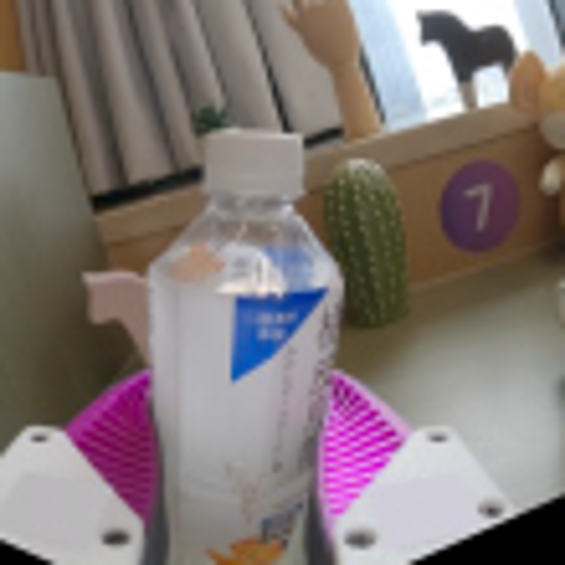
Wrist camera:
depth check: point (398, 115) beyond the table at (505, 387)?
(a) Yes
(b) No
a
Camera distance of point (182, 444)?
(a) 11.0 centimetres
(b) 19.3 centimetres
a
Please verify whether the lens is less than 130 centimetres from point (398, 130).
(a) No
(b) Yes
b
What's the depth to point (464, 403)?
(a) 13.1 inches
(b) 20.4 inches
a
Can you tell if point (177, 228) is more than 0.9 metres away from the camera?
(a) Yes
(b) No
b
